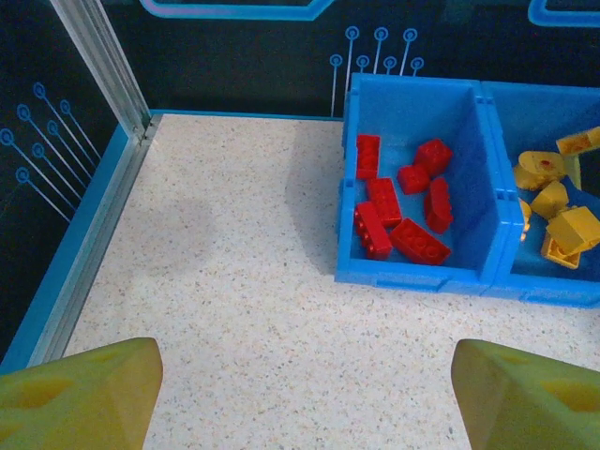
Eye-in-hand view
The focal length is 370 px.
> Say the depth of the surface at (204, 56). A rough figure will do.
20 in
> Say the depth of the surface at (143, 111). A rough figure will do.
23 in
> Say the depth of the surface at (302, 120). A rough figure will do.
22 in
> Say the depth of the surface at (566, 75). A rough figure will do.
19 in
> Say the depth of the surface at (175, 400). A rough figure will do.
14 in
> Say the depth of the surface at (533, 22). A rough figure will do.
17 in
